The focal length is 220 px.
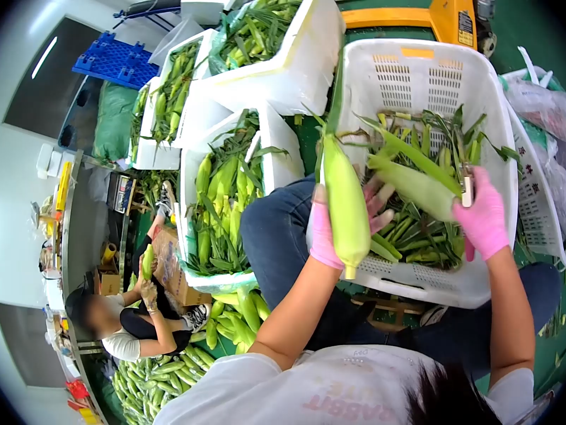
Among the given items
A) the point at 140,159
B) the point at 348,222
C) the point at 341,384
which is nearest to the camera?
the point at 341,384

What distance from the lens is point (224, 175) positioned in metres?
0.837

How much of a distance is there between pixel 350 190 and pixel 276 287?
0.253 m

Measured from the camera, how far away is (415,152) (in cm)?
27.2

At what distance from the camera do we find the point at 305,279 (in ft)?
1.181

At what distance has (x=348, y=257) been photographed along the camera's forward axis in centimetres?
30.0

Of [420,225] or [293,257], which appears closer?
[293,257]

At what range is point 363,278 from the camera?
412mm

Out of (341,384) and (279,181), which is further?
(279,181)

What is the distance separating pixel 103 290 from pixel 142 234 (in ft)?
2.261

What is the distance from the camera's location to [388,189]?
12.64 inches

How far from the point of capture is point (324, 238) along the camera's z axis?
333mm

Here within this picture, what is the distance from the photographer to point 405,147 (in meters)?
0.275

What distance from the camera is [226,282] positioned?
25.33 inches

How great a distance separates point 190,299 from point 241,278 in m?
0.538

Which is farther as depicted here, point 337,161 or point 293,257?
point 293,257

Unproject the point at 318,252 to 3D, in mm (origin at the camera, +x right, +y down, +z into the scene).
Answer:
(59, 65, 349)

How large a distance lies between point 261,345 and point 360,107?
2.347ft

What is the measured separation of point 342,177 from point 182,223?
68.9 centimetres

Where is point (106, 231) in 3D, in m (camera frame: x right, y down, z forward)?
(-2.131, 0.236, 1.977)

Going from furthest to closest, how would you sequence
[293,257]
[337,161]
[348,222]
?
1. [293,257]
2. [337,161]
3. [348,222]

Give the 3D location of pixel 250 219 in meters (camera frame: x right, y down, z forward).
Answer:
(-0.066, 0.014, 0.449)

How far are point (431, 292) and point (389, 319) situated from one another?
1.370ft
